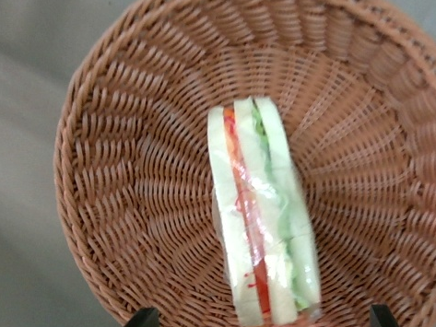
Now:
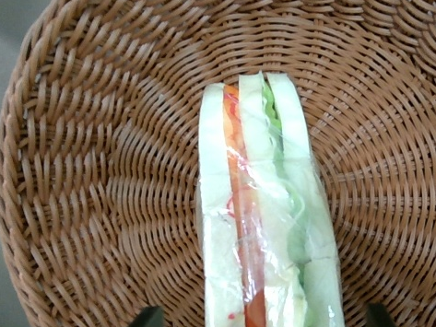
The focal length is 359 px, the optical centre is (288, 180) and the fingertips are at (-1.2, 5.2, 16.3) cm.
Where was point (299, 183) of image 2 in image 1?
[283, 185]
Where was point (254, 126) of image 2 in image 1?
[249, 143]
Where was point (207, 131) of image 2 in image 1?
[215, 148]
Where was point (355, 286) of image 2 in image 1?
[331, 249]
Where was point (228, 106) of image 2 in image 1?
[228, 127]
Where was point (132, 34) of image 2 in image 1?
[147, 71]
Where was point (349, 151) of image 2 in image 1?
[320, 151]
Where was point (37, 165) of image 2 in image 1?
[85, 177]
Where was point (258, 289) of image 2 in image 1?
[261, 258]
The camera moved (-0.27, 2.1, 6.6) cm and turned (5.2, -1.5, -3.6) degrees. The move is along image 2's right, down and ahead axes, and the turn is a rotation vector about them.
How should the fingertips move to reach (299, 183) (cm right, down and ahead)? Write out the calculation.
Match in image 1: (283, 185)
Lens distortion: small
With the camera's turn undone = (283, 185) rotated by (-5.2, 1.5, 3.6) degrees = (291, 218)
Shift in y = 218 − 183 = 35 px
Pixels from centre = 218 − 180 = 38 px
Depth = (focal length × move down − pixels from centre × move ahead) / shift = (359 × 2.1 − 38 × 6.6) / 35 = (753.9 − 250.8) / 35 = 503.1 / 35 = 14.4 cm
Right of the camera = (x − centre x) × depth / focal length = (299 − 288) × 14.4 / 359 = 0.4 cm
Down from the camera = (y − centre y) × depth / focal length = (183 − 180) × 14.4 / 359 = 0.1 cm
From the fingertips = (right, down, depth) − fingertips = (0.4, 0.1, 14.4) − (-1.2, 5.2, 16.3) = (1.6, -5.1, -1.9) cm
If I closed now, would that point be between the fingertips? no
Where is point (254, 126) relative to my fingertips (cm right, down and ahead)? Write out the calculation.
Match in image 1: (249, 143)
Lens distortion: small
With the camera's turn undone = (249, 143) rotated by (-5.2, 1.5, 3.6) degrees = (260, 174)
Shift in y = 174 − 126 = 48 px
Pixels from centre = 174 − 180 = -6 px
Depth = (focal length × move down − pixels from centre × move ahead) / shift = (359 × 2.1 − (-6) × 6.6) / 48 = (753.9 − (-39.6)) / 48 = 793.5 / 48 = 16.5 cm
Right of the camera = (x − centre x) × depth / focal length = (254 − 288) × 16.5 / 359 = -1.6 cm
Down from the camera = (y − centre y) × depth / focal length = (126 − 180) × 16.5 / 359 = -2.5 cm
From the fingertips = (right, down, depth) − fingertips = (-1.6, -2.5, 16.5) − (-1.2, 5.2, 16.3) = (-0.4, -7.7, 0.2) cm
If I closed now, would that point be between the fingertips? no
